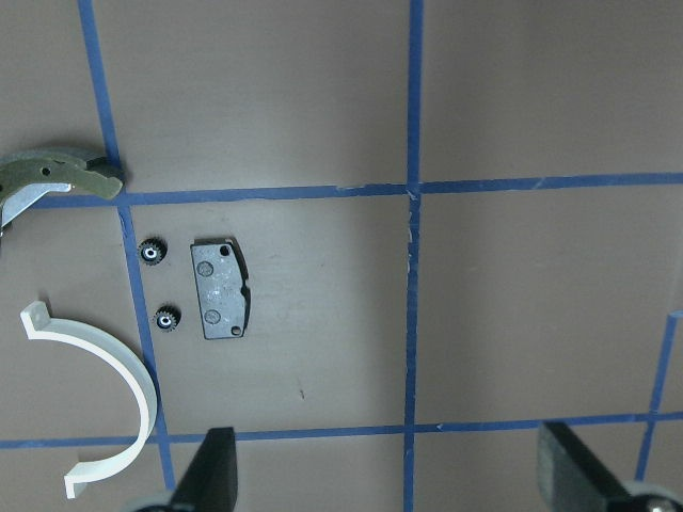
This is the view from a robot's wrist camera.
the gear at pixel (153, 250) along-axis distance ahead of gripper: 10 inches.
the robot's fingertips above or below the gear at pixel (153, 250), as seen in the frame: Below.
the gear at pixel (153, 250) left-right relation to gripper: Left.
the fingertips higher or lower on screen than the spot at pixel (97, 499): Higher.
